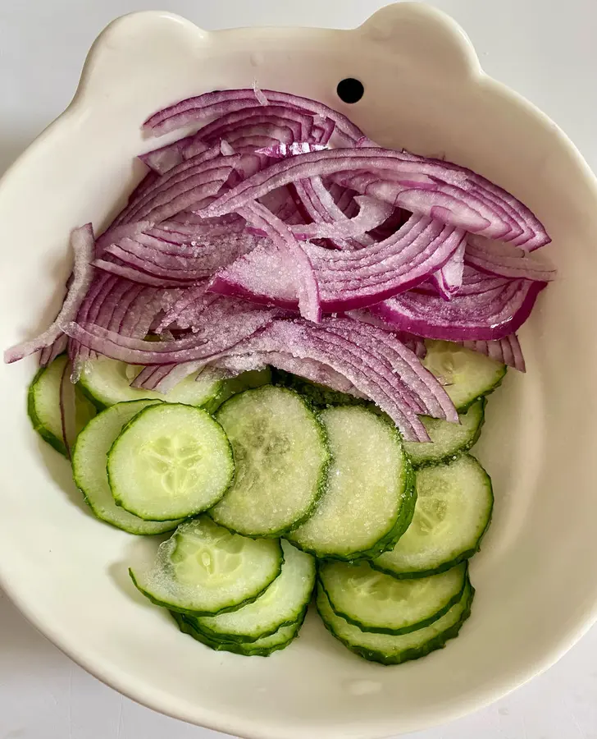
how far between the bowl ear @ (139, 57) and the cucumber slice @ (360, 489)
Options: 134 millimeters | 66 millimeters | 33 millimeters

134 millimeters

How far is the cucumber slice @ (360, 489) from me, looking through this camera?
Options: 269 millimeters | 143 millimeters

269 millimeters

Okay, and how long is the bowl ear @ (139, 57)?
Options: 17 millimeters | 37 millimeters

37 millimeters

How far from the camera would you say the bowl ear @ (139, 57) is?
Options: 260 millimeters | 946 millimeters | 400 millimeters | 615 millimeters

260 millimeters

